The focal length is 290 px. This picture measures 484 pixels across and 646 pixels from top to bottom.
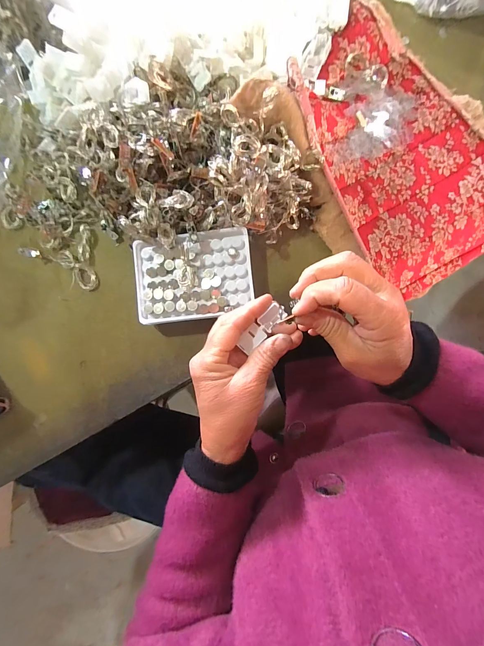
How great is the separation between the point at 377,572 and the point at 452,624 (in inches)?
1.73

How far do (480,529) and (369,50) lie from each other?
0.475 metres

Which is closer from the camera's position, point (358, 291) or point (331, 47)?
point (358, 291)

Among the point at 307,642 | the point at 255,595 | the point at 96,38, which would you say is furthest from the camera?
the point at 96,38

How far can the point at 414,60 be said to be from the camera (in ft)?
1.066

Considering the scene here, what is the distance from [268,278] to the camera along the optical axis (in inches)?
13.53

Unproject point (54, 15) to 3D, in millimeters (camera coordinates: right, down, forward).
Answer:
(-185, -308, 308)

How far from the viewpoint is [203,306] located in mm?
318

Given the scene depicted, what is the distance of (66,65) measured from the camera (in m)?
0.333

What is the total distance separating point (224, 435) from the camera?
245 millimetres

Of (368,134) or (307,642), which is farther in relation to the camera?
(368,134)

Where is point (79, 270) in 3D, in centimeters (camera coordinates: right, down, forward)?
(-19.2, -6.3, 36.1)

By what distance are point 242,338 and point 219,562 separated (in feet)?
0.691

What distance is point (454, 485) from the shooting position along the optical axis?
213mm

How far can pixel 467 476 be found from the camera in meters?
0.218

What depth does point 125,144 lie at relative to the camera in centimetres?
30.4

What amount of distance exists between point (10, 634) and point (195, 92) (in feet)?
5.816

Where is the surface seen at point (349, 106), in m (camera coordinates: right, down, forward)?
(0.126, -0.248, 0.325)

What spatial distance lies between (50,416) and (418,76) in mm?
593

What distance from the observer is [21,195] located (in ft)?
1.150

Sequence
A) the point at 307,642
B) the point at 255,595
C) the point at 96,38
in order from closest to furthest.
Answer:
the point at 307,642, the point at 255,595, the point at 96,38

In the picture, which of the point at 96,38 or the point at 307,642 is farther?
the point at 96,38

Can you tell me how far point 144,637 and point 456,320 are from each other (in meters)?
1.209
